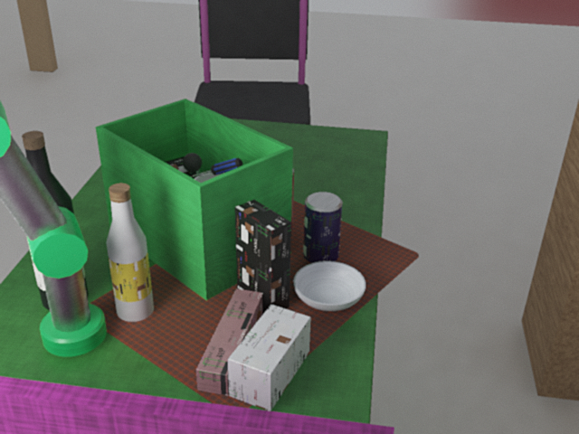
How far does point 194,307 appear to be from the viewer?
1.12 meters

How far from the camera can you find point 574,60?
4.46 metres

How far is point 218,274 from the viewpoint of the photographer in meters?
1.14

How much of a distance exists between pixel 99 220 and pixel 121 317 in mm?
320

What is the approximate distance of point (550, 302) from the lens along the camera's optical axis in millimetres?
1880

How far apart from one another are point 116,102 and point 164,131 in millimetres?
2546

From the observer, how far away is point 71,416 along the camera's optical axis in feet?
1.95

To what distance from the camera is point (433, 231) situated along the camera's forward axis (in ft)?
8.70

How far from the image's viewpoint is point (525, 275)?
95.16 inches

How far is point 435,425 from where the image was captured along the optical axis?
5.997ft

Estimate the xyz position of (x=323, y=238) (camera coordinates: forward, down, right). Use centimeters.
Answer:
(119.5, 3.8, 6.0)

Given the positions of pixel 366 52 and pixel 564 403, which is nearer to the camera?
pixel 564 403

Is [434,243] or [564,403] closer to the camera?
[564,403]

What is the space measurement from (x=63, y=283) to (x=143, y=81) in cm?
319.3

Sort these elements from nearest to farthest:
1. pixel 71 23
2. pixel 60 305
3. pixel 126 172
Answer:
pixel 60 305, pixel 126 172, pixel 71 23

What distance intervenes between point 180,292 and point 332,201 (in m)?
0.31

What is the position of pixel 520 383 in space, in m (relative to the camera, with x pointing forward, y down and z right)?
(1.964, 0.486, 0.673)

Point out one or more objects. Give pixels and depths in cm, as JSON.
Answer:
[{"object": "ball", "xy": [192, 162], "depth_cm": 123.2}, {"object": "can", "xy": [322, 227], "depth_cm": 118.3}]
